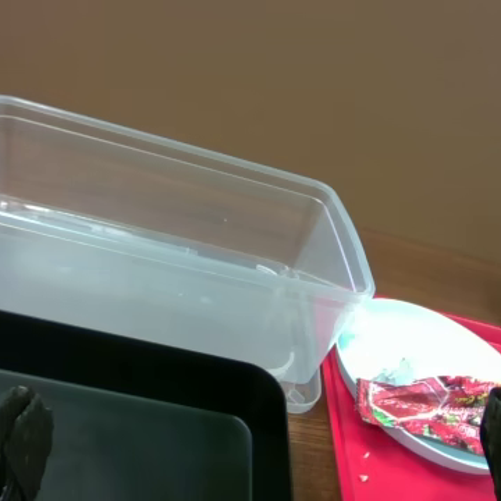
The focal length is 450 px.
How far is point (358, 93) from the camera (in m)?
0.559
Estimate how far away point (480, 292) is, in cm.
59.2
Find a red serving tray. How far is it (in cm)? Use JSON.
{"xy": [384, 473], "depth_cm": 29.9}
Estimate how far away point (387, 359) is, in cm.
36.4
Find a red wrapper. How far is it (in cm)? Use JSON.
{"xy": [434, 408], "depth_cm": 31.9}
